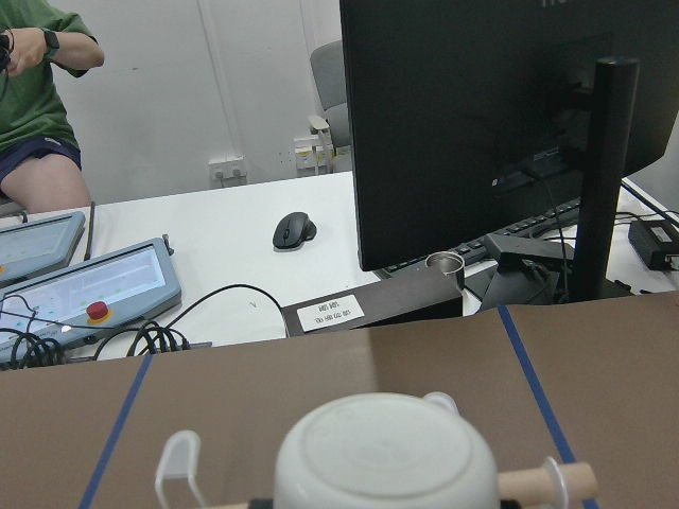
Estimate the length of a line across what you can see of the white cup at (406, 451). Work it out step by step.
True size ≈ 6.4 cm
Endpoints: (279, 451), (490, 451)
Size in pixels = 490 - 279 = 211 px
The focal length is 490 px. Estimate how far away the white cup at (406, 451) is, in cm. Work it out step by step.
Depth = focal length × true size / size in pixels = 490 × 6.4 / 211 = 14.9 cm
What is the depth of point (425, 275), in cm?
67.9
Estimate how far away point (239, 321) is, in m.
0.755
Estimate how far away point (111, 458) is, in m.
0.444
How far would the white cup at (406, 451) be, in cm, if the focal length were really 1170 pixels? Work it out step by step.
Depth = focal length × true size / size in pixels = 1170 × 6.4 / 211 = 35.5 cm
